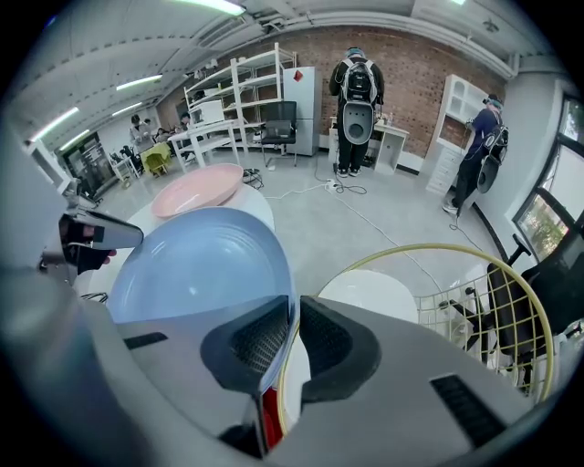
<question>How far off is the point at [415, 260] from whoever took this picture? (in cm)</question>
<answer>86.2 cm</answer>
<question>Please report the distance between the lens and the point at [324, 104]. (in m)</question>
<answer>2.007 m</answer>
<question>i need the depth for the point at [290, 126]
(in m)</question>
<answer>1.689 m</answer>
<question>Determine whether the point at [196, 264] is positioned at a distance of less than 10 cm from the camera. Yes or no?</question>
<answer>no</answer>
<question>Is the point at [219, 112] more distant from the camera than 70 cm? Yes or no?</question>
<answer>yes</answer>
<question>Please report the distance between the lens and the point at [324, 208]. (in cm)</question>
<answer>130.2 cm</answer>
